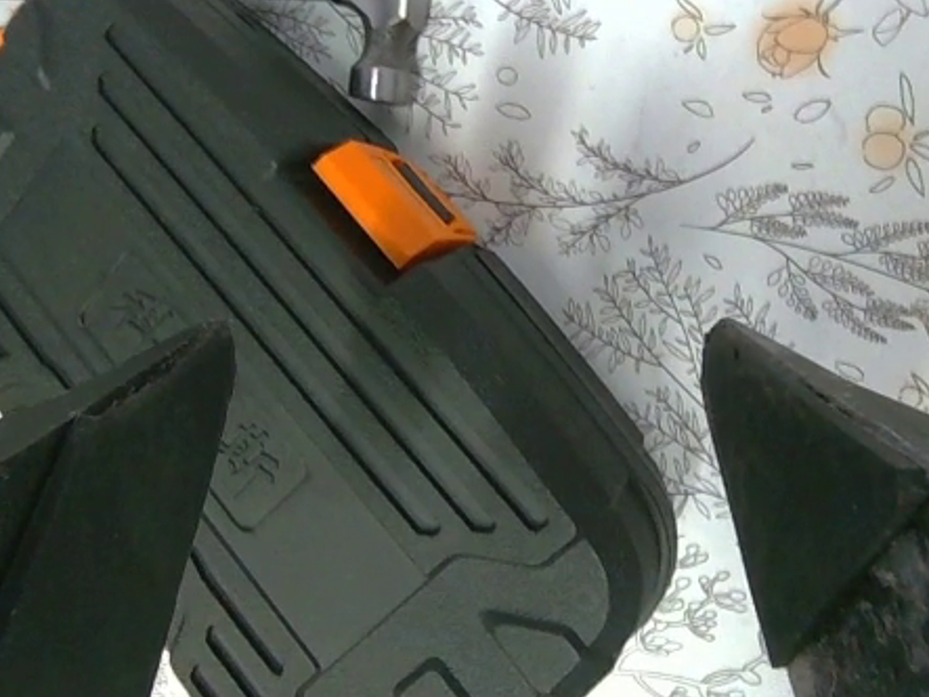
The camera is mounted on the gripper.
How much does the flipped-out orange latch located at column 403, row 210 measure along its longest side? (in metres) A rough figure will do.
0.04 m

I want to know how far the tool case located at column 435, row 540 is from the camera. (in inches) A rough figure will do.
8 in

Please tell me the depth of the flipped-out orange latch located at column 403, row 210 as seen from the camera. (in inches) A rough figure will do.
8 in

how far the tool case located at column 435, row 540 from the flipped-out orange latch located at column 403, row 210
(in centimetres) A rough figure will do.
8 cm

